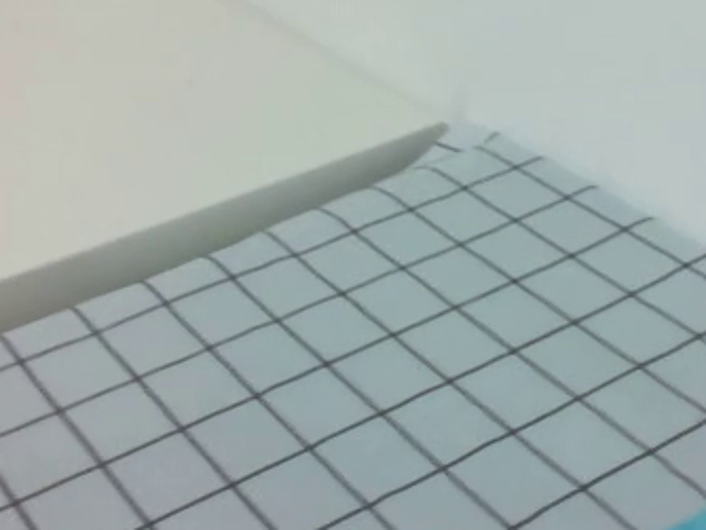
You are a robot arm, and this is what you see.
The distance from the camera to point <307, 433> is 58 cm.
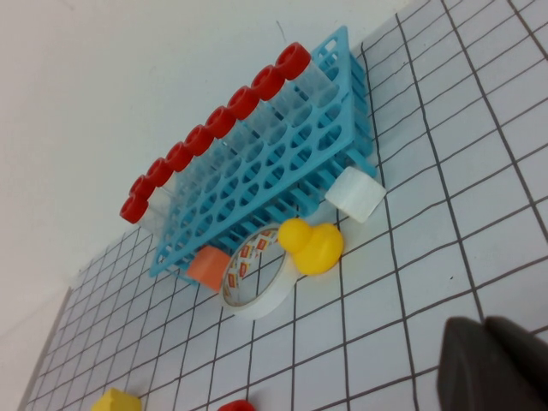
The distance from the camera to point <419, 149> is 40 cm.
